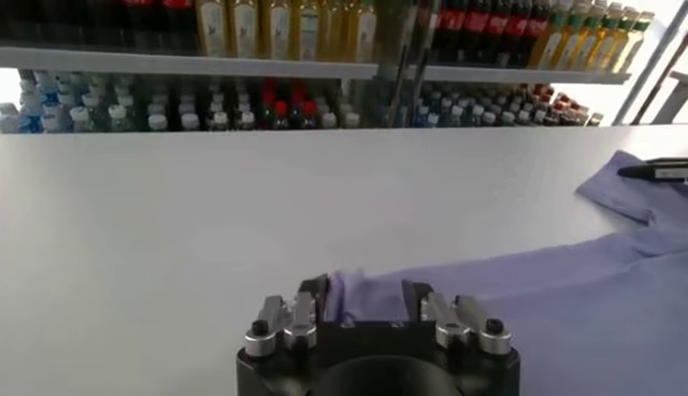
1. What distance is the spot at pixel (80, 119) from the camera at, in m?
0.767
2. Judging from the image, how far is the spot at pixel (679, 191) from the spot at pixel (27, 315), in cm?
59.2
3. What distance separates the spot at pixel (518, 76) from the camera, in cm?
108.2
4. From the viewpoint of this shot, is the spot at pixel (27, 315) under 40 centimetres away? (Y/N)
Y
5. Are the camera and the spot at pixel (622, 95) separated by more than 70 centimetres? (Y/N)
Y
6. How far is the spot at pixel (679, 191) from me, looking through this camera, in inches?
15.6
